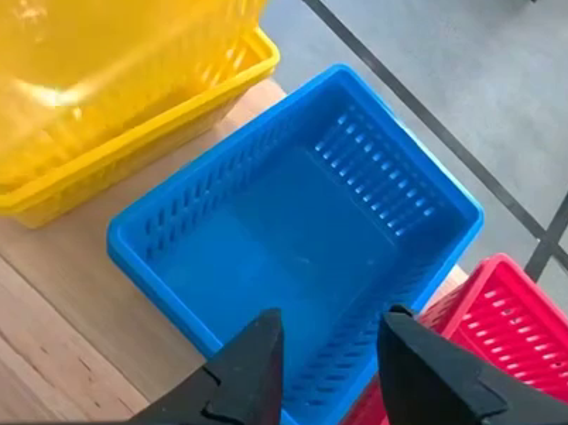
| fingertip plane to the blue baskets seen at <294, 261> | 14.4 centimetres |
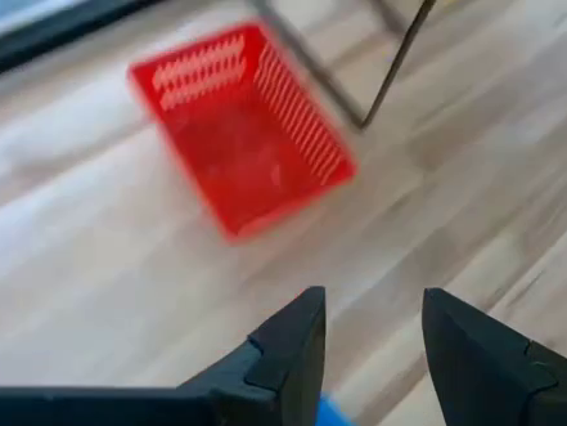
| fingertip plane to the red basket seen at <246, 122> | 28.5 centimetres |
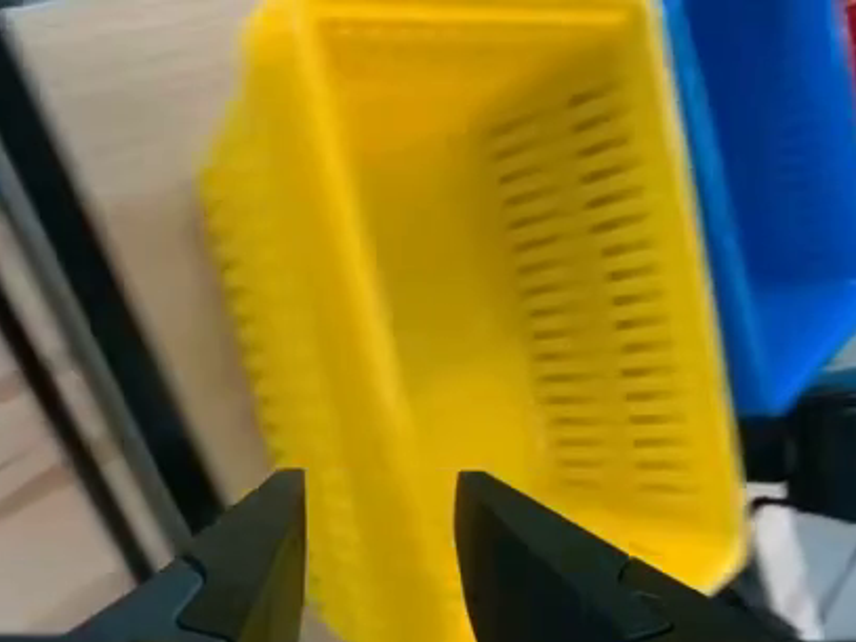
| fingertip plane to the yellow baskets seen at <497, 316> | 12.7 centimetres |
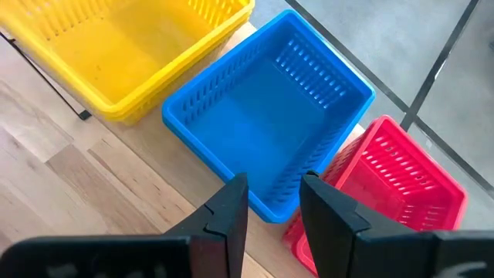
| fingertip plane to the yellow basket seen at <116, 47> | 16.1 centimetres |
